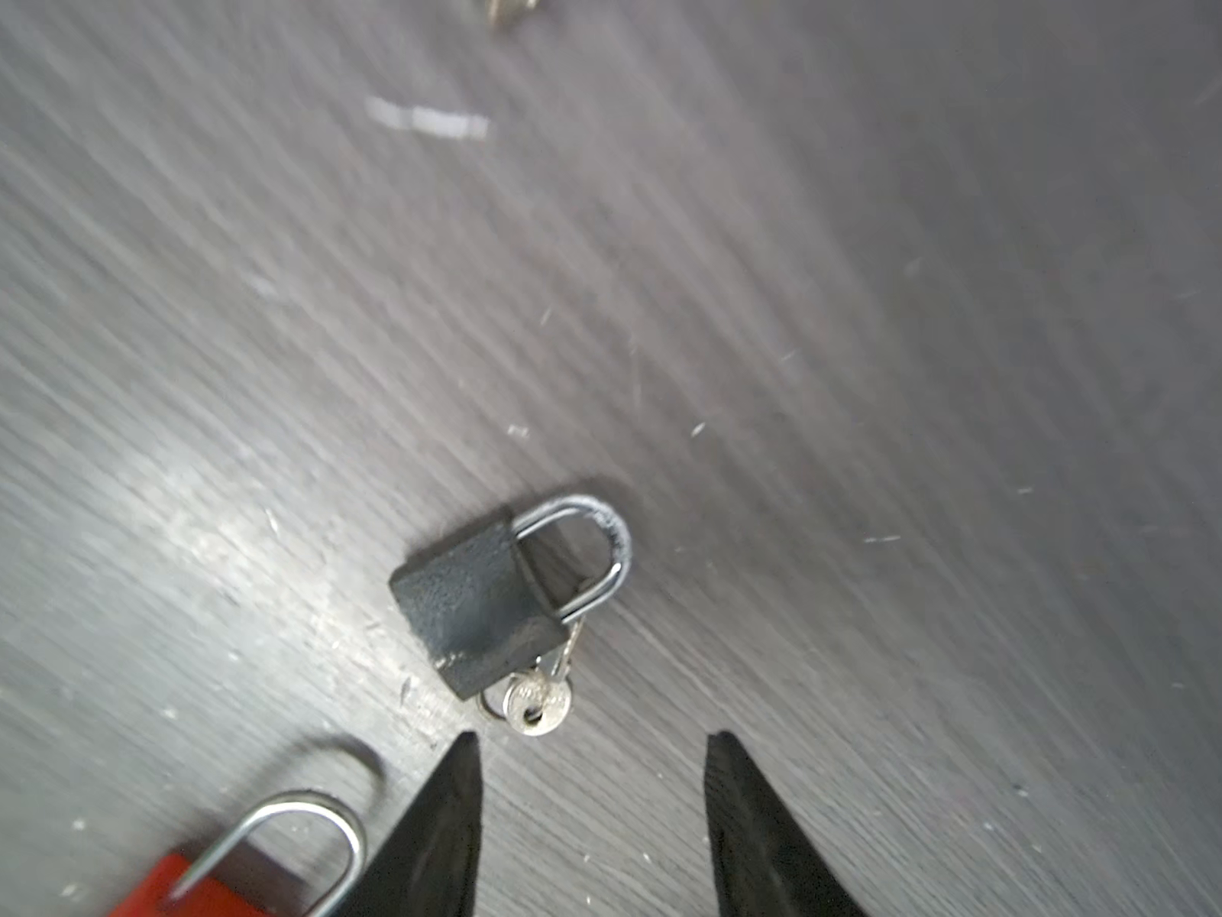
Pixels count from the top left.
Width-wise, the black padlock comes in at 3 cm.
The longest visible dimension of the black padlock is 5 cm.
